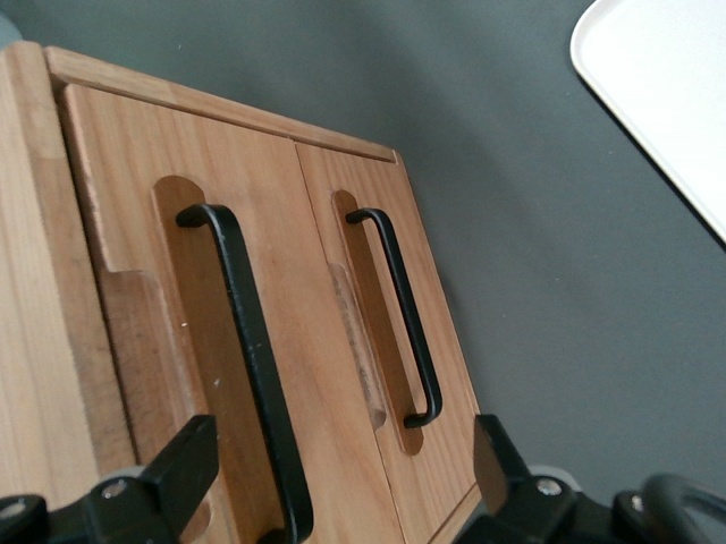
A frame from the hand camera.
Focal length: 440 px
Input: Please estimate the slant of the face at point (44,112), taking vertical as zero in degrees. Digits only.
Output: 5
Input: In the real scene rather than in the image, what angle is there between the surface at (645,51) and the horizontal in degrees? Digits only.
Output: 0
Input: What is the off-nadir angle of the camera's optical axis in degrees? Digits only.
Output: 35
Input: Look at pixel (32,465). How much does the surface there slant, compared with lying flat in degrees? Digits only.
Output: 1
